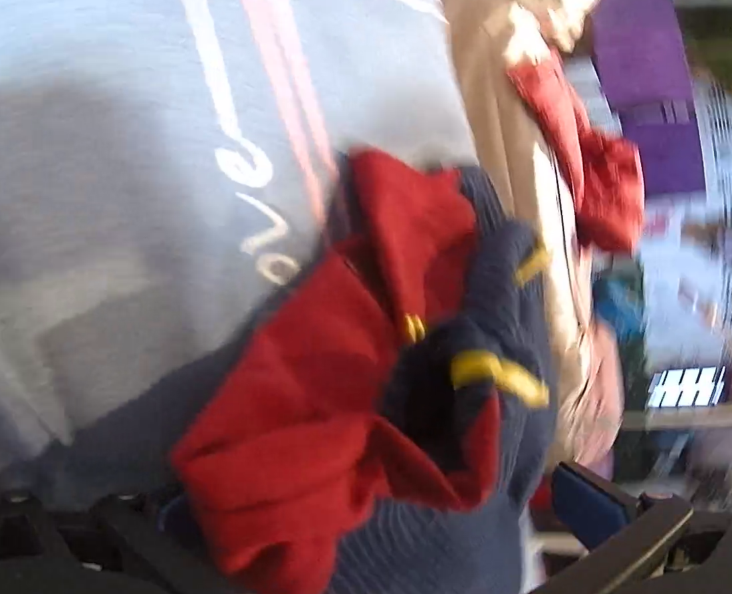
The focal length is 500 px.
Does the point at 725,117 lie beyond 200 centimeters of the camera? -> yes
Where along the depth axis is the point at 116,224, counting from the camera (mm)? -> roughly 117 millimeters
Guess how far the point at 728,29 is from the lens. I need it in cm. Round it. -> roughly 224 centimeters
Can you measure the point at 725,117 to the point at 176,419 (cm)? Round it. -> roughly 394 centimeters
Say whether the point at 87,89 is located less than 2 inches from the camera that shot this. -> no
